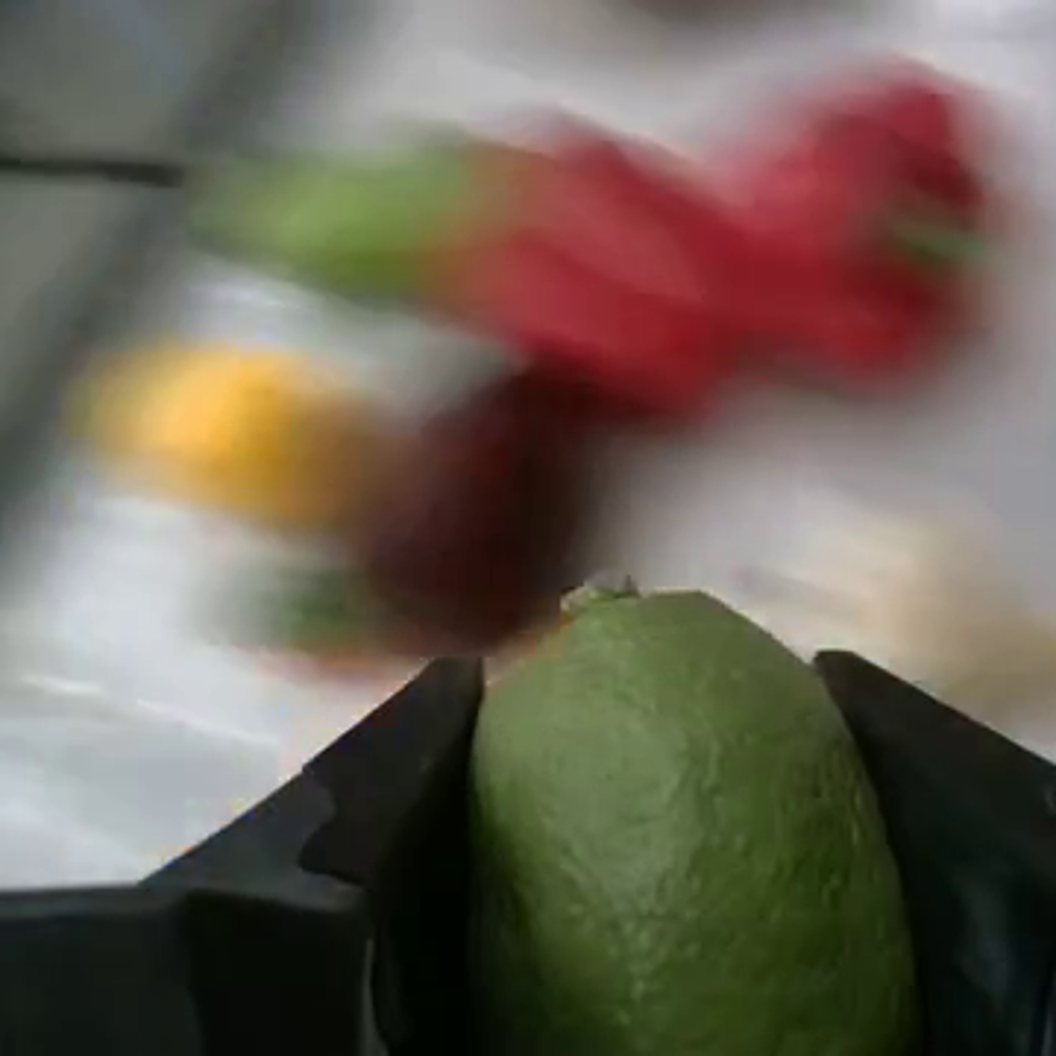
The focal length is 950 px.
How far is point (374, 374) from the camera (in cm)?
34.0
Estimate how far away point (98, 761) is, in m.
0.305
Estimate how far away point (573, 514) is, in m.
0.225
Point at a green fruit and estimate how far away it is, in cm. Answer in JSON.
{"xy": [690, 822], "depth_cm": 7.4}
